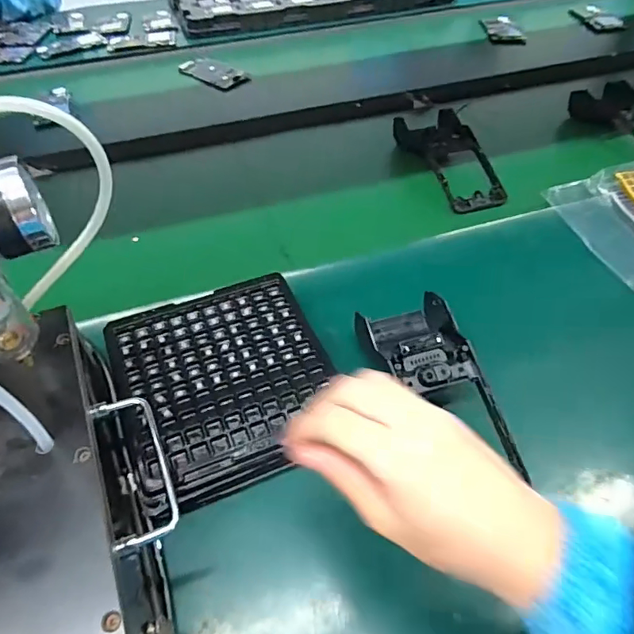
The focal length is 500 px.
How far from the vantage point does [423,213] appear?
63.3cm

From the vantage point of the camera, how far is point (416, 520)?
9.39 inches

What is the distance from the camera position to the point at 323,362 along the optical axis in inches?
15.64

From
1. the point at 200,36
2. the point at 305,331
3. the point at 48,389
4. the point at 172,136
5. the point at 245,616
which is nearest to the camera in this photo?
the point at 48,389

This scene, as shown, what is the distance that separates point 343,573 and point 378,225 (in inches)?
15.94

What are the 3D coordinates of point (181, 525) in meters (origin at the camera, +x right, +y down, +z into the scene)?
(-0.095, 0.146, 0.339)

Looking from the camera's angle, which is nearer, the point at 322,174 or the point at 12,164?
the point at 12,164

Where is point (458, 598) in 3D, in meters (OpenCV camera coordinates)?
(0.092, 0.185, 0.325)

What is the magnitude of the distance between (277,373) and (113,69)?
2.493 ft

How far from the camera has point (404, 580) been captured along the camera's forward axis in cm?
33.5

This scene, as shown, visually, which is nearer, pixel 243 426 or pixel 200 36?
pixel 243 426

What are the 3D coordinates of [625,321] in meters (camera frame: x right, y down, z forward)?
(0.310, 0.006, 0.514)

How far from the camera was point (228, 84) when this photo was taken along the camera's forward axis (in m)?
0.84

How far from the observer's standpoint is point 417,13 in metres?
1.09

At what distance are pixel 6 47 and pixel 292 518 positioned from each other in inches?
40.18

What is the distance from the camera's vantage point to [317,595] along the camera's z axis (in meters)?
0.34

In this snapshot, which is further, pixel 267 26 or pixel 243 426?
pixel 267 26

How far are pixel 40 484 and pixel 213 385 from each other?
0.454ft

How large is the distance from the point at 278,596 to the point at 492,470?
185 millimetres

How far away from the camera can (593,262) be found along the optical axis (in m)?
0.52

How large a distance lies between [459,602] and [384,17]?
111.0cm

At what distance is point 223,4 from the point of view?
1.03 metres

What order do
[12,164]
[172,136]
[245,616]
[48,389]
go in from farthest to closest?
1. [172,136]
2. [245,616]
3. [48,389]
4. [12,164]
